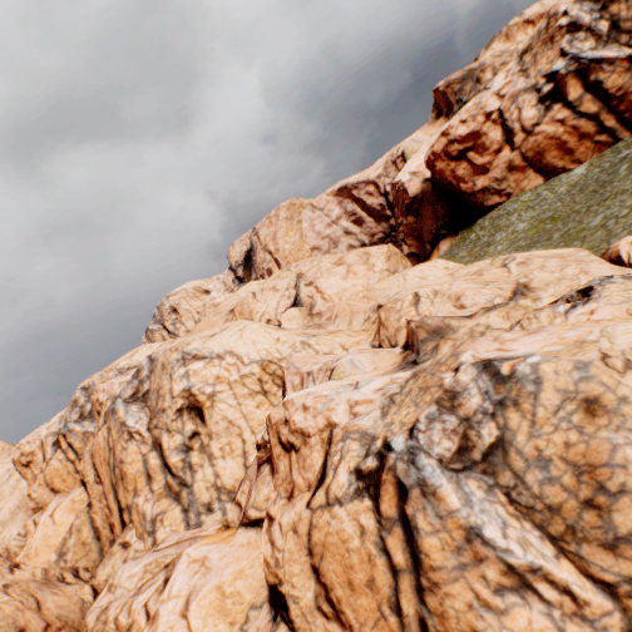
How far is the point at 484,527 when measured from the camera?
26.0 ft

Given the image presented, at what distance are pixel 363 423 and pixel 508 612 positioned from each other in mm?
5313

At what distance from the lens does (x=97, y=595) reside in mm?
20081

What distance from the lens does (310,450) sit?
12.9 metres

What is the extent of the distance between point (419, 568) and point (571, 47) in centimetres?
4744

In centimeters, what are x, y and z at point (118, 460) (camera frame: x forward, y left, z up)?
(2871, 1450, -1063)

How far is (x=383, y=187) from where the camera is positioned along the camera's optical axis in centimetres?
6967

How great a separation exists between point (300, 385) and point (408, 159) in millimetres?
51108

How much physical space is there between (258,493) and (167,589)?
195 inches

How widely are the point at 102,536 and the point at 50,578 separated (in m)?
13.7

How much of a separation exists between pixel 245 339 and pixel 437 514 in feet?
75.6

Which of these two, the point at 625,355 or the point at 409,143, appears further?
the point at 409,143

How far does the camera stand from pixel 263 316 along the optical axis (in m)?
45.5

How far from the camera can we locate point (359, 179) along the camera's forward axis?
239ft

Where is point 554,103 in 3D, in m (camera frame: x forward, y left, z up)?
(39.33, -22.61, 20.15)

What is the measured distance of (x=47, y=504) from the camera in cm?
4035

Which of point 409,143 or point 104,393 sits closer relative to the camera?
point 104,393

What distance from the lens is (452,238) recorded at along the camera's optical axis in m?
52.3

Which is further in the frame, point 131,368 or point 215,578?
point 131,368

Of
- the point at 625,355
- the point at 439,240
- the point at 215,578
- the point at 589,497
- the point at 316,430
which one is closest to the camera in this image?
the point at 589,497

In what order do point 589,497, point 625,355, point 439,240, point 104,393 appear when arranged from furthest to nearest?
point 439,240
point 104,393
point 625,355
point 589,497

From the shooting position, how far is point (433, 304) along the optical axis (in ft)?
82.3

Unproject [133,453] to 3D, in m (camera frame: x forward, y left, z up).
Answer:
(27.62, 12.87, -9.68)
